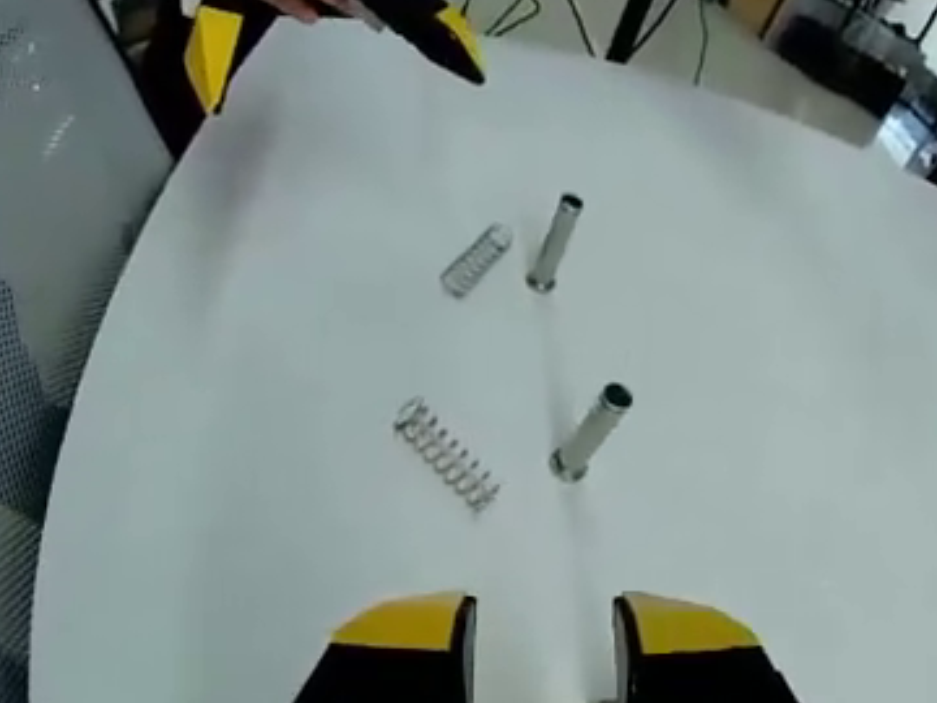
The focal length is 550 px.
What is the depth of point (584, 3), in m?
2.442
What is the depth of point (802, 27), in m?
3.227
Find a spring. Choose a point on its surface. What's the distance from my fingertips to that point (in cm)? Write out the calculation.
Where the fingertips would meet: at (542, 634), depth ≈ 12.5 cm
Spring: at (417, 423), depth ≈ 24.0 cm
Forward = object depth − fingertip depth = 24.0 − 12.5 = 11.5 cm
Right of the fingertips ≈ -5.2 cm
Down from the fingertips ≈ -4.4 cm
Total distance = √(forward² + right² + down²) = √(11.5² + (-5.2)² + (-4.4)²) = 13.4 cm
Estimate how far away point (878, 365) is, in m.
0.392
